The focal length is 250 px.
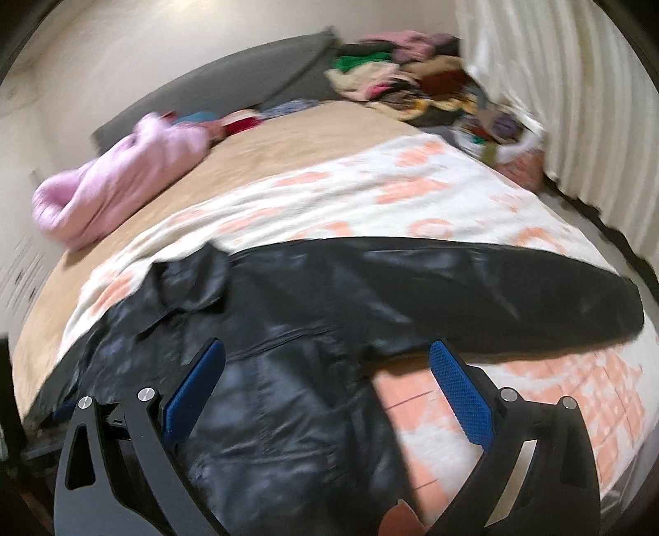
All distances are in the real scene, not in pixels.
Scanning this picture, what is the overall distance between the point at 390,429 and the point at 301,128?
1.145 metres

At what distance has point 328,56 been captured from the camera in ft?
4.574

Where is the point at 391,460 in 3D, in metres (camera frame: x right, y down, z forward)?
(0.048, 0.142, 0.148)

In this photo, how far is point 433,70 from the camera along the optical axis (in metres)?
1.121

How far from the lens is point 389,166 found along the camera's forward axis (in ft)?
1.741

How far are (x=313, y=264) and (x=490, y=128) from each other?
144.1 cm

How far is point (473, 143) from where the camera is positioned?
112.5 cm

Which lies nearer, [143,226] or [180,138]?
[143,226]

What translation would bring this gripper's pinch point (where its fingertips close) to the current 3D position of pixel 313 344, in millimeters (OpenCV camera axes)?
(-15, 31, 99)

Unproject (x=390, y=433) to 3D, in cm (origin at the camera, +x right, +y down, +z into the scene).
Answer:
(5.0, 12.8, 16.7)

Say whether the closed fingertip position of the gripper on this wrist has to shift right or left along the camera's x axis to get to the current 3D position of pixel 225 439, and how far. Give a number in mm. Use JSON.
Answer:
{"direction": "left", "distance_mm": 94}

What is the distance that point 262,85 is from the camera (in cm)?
145.3

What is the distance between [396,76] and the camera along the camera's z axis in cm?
115.6

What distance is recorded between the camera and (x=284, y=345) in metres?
0.234

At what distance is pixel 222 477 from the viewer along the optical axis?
0.159m

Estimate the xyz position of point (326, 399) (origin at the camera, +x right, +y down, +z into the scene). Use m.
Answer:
(-0.001, 0.106, 0.192)

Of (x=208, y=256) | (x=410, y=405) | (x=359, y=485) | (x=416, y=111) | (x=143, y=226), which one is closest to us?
(x=359, y=485)

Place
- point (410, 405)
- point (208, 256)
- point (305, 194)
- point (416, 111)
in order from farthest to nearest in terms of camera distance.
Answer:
point (416, 111)
point (305, 194)
point (208, 256)
point (410, 405)

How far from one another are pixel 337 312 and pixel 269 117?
5.518 ft

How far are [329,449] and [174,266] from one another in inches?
15.59

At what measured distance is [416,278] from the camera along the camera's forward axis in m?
0.246

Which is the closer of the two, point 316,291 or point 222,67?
point 316,291

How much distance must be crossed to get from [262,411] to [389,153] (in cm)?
61.6

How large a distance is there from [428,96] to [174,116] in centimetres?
179.8

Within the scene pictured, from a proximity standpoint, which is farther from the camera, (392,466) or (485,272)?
(485,272)

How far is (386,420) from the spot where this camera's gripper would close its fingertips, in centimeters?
10.8

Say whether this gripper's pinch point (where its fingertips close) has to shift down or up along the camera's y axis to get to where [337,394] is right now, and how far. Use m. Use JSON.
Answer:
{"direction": "down", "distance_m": 0.066}
